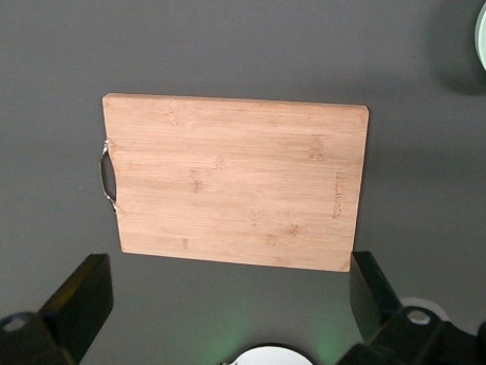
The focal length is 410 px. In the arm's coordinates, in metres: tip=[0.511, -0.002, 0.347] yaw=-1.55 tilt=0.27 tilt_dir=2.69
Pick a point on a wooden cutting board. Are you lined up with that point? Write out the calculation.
Wooden cutting board: pixel (246, 182)
Going straight down, the gripper lands at: (284, 83)
Offset right in the image ~ -0.049 m
Offset up in the image ~ -0.131 m
Image right, in the arm's axes = (cos(yaw), sin(yaw)) = (cos(-1.55), sin(-1.55)) = (0.021, -1.000)
Image up, in the arm's axes = (-sin(yaw), cos(yaw)) = (1.000, 0.021)
Move = offset right * image right + offset up * image up = -0.049 * (0.021, -1.000) + (-0.131) * (1.000, 0.021) = (-0.132, 0.046) m
Goal = tip + move = (0.511, -0.002) + (-0.132, 0.046) = (0.379, 0.044) m
Distance to move = sqrt((-0.132)**2 + 0.046**2) = 0.140 m
Lined up (within 0.02 m)? 0.140 >= 0.02, so no
